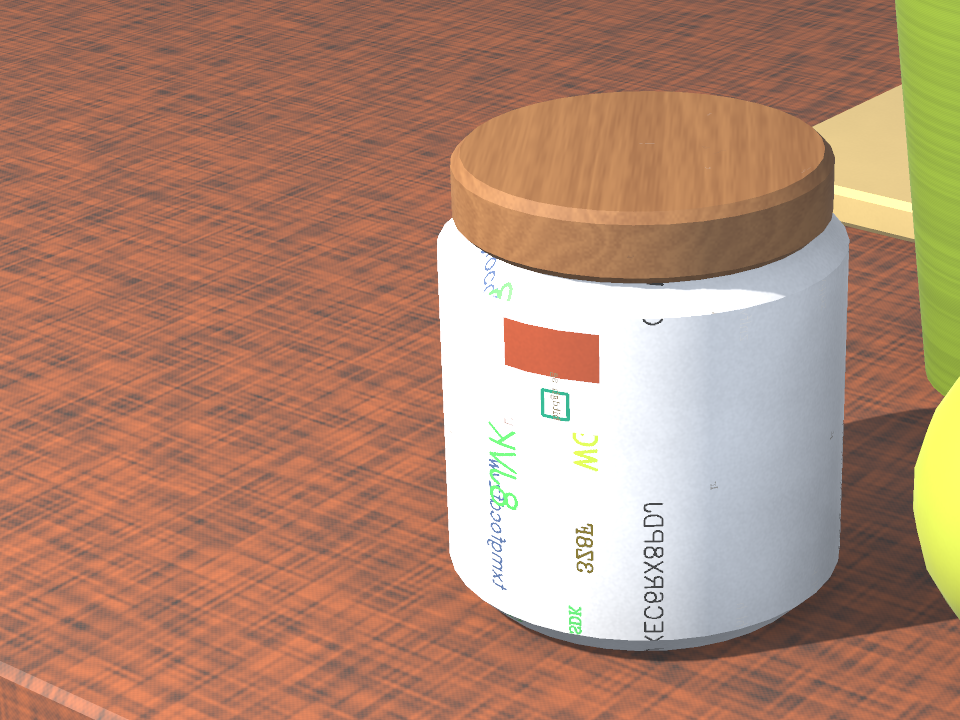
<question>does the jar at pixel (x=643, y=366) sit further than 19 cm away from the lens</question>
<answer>yes</answer>
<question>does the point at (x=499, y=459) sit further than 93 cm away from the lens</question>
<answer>no</answer>
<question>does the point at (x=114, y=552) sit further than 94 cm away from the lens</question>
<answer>no</answer>
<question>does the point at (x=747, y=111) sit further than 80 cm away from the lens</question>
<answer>no</answer>
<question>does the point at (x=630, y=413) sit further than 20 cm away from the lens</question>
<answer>yes</answer>
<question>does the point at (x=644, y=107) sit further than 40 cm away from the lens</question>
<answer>yes</answer>
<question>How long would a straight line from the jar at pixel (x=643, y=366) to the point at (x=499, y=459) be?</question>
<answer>Roughly 4.1 cm in a straight line.</answer>
